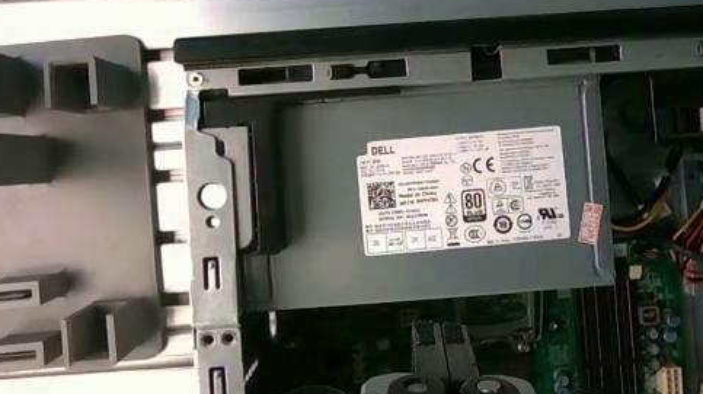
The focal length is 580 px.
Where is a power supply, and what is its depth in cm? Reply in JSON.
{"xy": [443, 192], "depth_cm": 21.5}
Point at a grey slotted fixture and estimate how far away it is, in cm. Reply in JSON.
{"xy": [35, 207], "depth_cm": 36.5}
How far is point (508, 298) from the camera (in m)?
0.344
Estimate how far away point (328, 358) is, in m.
0.350
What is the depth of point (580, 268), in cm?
21.5
